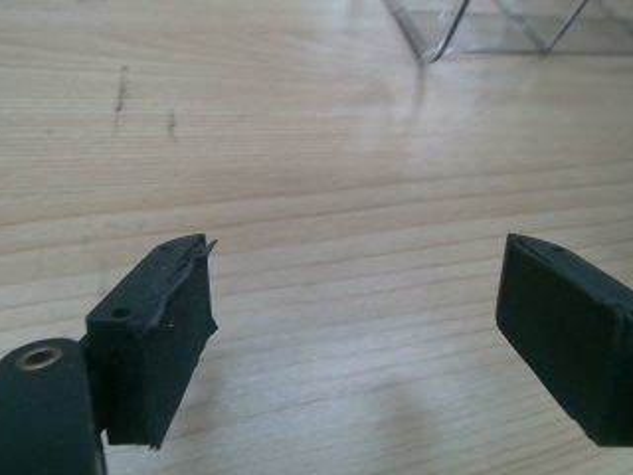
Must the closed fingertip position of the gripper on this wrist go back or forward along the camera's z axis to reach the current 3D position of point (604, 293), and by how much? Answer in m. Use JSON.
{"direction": "back", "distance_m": 0.041}

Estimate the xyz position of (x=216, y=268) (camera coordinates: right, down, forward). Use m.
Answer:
(-0.032, 0.010, 0.137)

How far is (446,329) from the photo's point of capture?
13.8cm

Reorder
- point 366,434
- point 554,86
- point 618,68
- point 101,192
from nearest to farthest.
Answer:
point 366,434 → point 101,192 → point 554,86 → point 618,68

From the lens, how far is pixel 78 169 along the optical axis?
0.489 feet

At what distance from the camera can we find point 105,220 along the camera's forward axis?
0.458 ft

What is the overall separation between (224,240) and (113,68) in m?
0.10

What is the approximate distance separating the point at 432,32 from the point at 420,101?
6.3cm

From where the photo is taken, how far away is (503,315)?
9.8cm

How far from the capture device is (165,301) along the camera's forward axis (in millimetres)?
70

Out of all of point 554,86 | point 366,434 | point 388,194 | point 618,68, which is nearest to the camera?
point 366,434

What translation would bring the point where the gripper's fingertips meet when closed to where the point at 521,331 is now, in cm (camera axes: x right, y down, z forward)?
(3.5, 1.4, -2.1)

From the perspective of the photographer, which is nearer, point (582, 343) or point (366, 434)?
point (582, 343)

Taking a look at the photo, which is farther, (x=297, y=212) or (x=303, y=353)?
(x=297, y=212)

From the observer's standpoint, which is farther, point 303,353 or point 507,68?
point 507,68

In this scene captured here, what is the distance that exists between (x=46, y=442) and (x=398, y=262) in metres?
0.12

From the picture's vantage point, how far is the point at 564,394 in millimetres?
79

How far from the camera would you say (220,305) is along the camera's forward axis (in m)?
0.13

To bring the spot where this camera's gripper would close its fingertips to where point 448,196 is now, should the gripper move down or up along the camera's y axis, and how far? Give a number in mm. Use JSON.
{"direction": "up", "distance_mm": 22}

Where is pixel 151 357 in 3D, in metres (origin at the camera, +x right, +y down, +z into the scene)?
(-0.025, 0.018, 0.064)

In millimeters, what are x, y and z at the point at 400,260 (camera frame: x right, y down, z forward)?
(29, 8, 150)

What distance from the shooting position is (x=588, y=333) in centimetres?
7.3

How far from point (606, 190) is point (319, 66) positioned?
0.14m

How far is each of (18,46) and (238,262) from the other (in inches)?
5.60

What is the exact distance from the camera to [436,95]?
0.20m

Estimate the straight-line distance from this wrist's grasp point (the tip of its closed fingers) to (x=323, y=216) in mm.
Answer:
45
